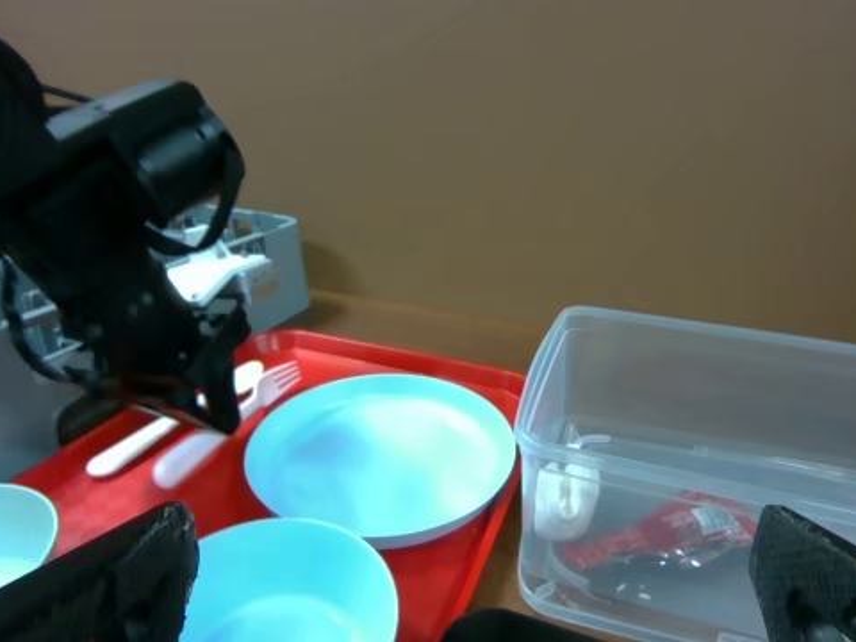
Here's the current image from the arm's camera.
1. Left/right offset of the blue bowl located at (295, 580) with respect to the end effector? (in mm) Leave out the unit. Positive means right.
-92
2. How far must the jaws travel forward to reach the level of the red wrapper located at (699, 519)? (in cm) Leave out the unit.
14
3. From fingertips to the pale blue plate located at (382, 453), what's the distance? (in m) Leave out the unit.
0.33
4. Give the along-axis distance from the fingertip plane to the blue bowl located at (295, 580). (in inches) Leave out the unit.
5
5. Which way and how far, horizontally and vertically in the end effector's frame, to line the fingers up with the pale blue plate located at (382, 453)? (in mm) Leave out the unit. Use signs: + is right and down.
[-68, 190]
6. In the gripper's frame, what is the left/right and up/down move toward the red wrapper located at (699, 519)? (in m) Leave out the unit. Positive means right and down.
[0.11, 0.13]
